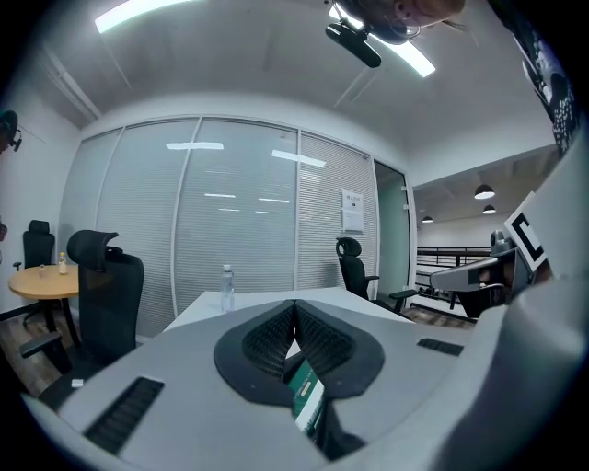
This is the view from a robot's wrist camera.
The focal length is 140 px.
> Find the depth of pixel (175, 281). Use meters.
0.951
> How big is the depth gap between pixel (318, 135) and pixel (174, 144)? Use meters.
0.447
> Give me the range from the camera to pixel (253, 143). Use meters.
1.211
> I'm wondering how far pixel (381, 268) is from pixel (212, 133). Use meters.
2.902
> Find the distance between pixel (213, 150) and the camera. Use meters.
1.096
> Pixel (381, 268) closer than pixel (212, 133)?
No.
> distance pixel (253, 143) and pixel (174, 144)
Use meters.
0.812
